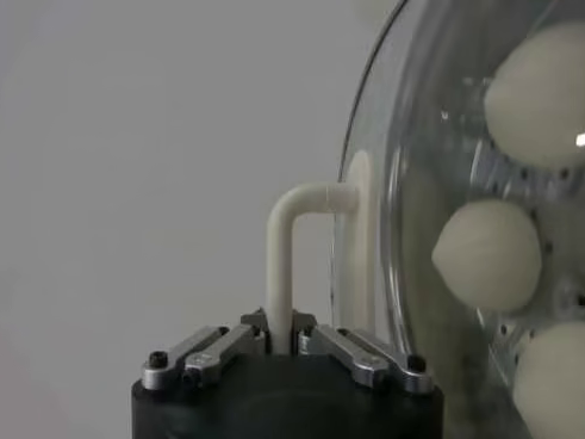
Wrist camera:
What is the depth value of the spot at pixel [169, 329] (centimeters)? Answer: That's 51.8 cm.
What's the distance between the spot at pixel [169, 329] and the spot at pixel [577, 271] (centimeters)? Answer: It's about 45.1 cm.
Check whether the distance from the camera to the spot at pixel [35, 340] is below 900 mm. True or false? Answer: true
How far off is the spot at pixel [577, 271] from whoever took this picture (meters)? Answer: Close to 0.230 m.
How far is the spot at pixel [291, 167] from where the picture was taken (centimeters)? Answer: Looks like 56.0 cm.
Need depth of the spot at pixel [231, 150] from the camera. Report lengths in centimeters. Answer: The spot at pixel [231, 150] sits about 55.2 cm away.
